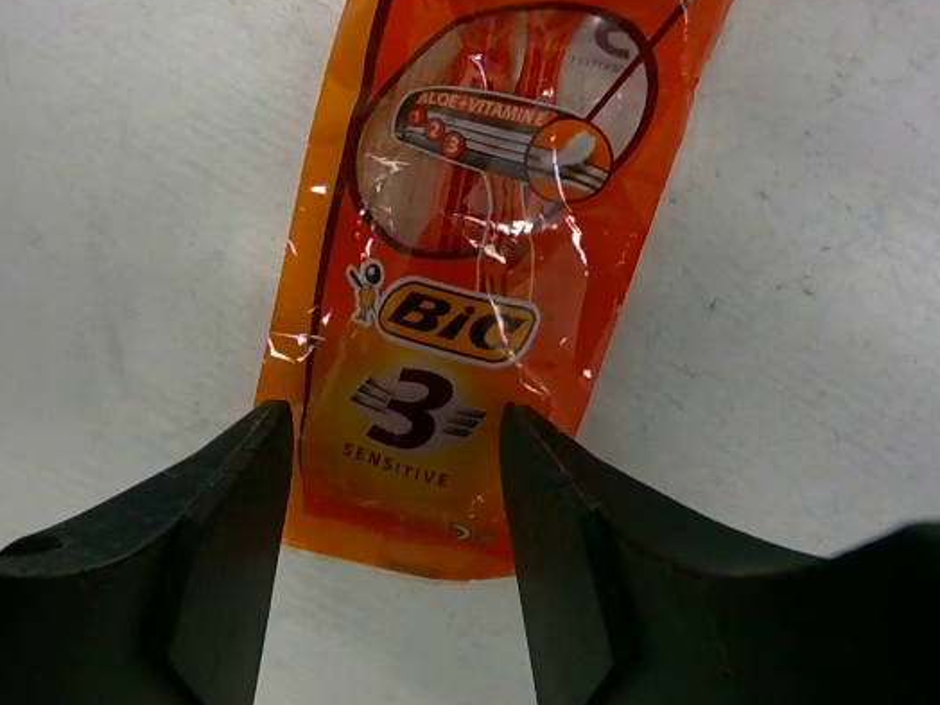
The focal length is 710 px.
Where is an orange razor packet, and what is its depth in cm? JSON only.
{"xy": [530, 33], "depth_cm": 12.5}
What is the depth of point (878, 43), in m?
0.13
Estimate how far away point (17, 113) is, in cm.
15.8
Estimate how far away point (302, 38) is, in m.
0.15
